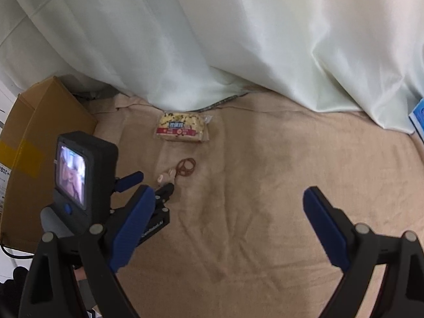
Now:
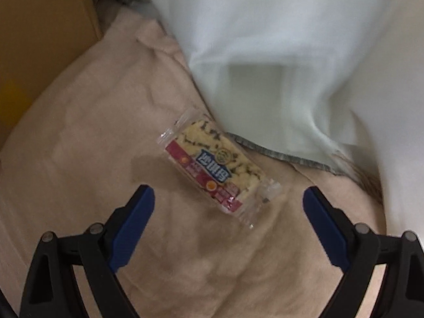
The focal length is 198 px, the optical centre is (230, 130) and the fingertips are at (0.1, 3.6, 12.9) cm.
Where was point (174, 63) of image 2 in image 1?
[141, 106]
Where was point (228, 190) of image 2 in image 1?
[186, 128]
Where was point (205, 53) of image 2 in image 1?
[152, 91]
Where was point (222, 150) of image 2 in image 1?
[176, 117]
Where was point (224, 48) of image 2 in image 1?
[157, 83]
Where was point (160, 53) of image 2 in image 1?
[132, 106]
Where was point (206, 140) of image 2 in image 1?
[168, 118]
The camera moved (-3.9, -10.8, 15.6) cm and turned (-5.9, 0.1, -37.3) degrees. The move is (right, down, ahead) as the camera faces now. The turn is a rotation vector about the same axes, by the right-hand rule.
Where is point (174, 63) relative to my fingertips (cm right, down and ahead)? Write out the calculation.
Match in image 1: (141, 106)
Lens distortion: too large to triangulate
Depth ≈ 19.1 cm
Right of the camera ≈ -5.8 cm
Down from the camera ≈ -7.0 cm
Offset = (right, down, depth) - fingertips = (-5.8, -7.0, 19.1) - (0.1, 3.6, 12.9) = (-5.9, -10.6, 6.2) cm
Would the fingertips close on that exact spot? no
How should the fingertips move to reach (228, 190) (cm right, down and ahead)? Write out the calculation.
Match in image 1: (186, 128)
Lens distortion: small
Without the rotation = (186, 128) rotated by (5.9, -0.1, 37.3) degrees = (202, 82)
Parallax in y = 82 - 190 = -108 px
Pixels from centre = 82 - 130 = -48 px
Depth = (focal length × move down - pixels from centre × move ahead) / parallax = (198 × (-10.8) - (-48) × 15.6) / (-108) = (-2138.4 - (-748.8)) / (-108) = -1389.6 / (-108) = 12.9 cm
Right of the camera = (x - centre x) × depth / focal length = (228 - 230) × 12.9 / 198 = -0.1 cm
Down from the camera = (y - centre y) × depth / focal length = (190 - 130) × 12.9 / 198 = 3.9 cm
Offset = (right, down, depth) - fingertips = (-0.1, 3.9, 12.9) - (0.1, 3.6, 12.9) = (-0.2, 0.3, 0.0) cm
Would the fingertips close on that exact spot? yes
